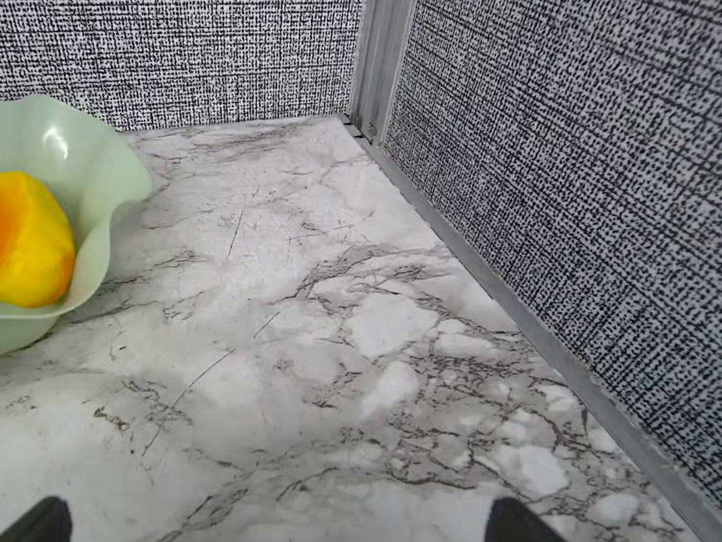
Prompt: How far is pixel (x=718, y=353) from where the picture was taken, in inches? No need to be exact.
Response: 10 inches.

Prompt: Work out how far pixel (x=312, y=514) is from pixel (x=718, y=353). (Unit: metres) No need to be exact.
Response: 0.23 metres.

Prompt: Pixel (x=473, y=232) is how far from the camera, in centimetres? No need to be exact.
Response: 41 centimetres.

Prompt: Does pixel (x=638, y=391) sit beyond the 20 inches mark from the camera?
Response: No.

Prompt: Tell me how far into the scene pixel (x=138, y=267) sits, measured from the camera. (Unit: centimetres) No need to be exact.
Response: 25 centimetres.

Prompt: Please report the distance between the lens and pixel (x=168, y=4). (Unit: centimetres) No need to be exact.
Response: 35 centimetres.

